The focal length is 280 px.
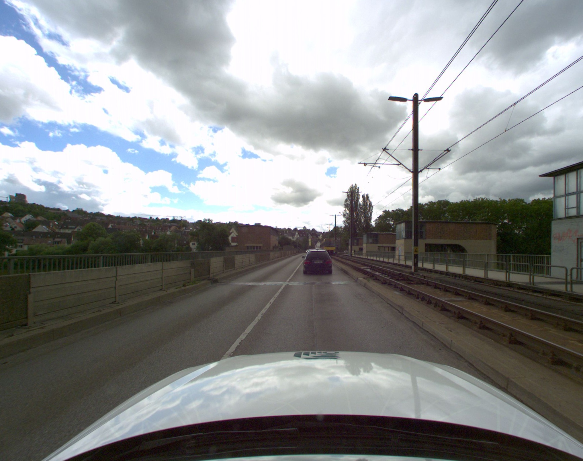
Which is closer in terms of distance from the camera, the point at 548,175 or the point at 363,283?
the point at 363,283

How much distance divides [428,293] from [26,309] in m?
9.38

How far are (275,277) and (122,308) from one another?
8463 millimetres

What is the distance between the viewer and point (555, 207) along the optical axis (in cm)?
1354

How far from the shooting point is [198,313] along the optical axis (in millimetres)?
6547

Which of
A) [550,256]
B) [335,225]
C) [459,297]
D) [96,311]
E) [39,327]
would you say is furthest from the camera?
[335,225]

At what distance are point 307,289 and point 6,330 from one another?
24.6 ft

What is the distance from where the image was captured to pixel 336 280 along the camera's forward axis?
12.7 meters

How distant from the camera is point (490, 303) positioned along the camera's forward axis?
6646mm

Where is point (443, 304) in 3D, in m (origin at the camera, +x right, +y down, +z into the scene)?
(3.60, 1.71, 6.20)

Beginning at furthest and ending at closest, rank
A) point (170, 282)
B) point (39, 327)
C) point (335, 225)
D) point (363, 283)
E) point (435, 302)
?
1. point (335, 225)
2. point (363, 283)
3. point (170, 282)
4. point (435, 302)
5. point (39, 327)

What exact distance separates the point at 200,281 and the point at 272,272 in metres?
6.78

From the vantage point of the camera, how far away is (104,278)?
6898mm

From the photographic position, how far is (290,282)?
1218 cm

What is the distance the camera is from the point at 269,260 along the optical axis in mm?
31974

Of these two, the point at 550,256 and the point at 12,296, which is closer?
the point at 12,296

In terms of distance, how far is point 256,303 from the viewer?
752cm

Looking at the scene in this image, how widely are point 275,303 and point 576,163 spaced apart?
50.0ft

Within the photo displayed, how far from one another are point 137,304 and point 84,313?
1525 mm

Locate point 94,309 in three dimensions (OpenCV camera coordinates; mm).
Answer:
(-4104, 1656, 6103)

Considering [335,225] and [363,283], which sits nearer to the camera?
[363,283]

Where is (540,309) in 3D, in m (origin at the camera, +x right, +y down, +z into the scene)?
(5.51, 1.71, 5.64)

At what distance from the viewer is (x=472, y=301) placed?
6.94 m
